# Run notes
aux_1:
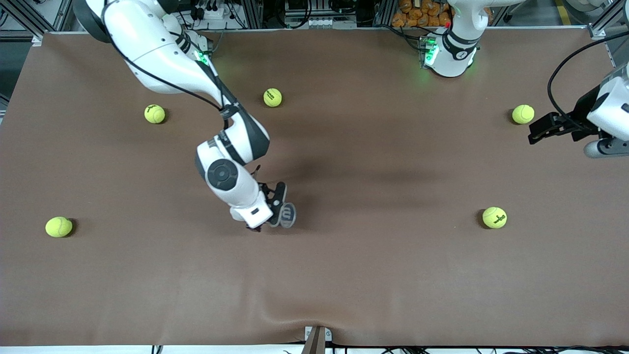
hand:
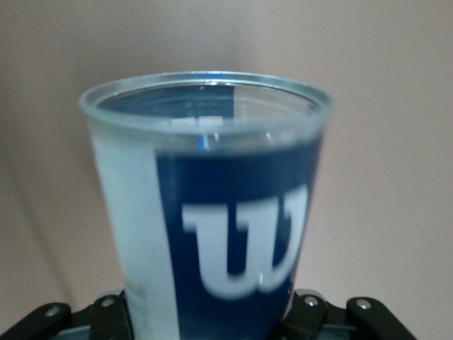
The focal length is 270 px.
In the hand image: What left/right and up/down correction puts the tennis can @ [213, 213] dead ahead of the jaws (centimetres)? 0.6cm right, 5.6cm up
